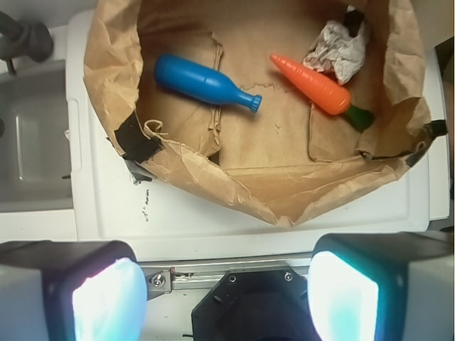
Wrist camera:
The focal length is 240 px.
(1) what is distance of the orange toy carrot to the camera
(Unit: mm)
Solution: about 238 mm
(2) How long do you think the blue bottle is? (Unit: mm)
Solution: about 115 mm
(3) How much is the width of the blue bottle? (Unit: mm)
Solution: about 32 mm
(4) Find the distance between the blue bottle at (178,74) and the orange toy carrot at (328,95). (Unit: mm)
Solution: about 156 mm
